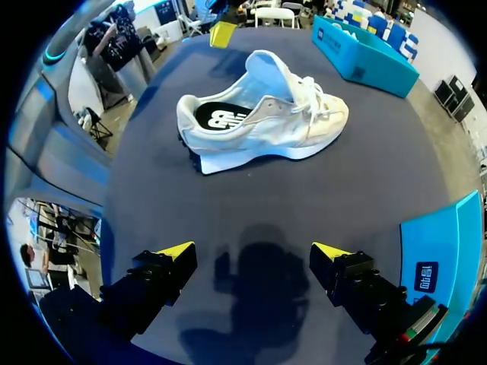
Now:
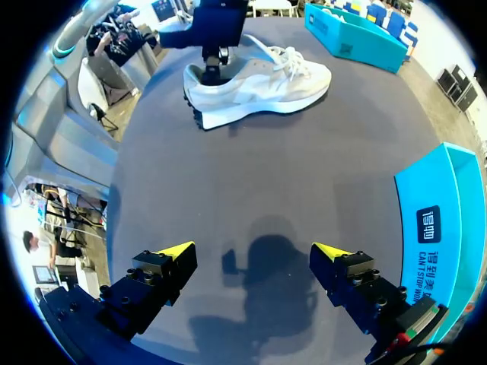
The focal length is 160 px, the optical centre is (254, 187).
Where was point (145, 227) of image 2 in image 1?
hidden
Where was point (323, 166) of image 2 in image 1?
[334, 224]
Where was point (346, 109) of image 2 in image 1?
[360, 150]
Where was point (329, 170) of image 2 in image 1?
[340, 228]
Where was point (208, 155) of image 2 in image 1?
[209, 207]
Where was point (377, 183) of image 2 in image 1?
[384, 235]
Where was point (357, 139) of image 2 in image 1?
[369, 188]
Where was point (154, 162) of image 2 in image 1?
[148, 205]
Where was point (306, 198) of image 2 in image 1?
hidden
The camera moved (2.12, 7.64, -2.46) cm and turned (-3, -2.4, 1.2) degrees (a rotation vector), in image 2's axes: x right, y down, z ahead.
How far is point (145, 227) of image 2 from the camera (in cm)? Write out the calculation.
Match in image 1: hidden, so can't triangulate
Depth ≈ 24.7 cm
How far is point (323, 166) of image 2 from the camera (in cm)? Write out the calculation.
Match in image 1: (334, 224)
Lens distortion: too large to triangulate
Depth ≈ 24.3 cm
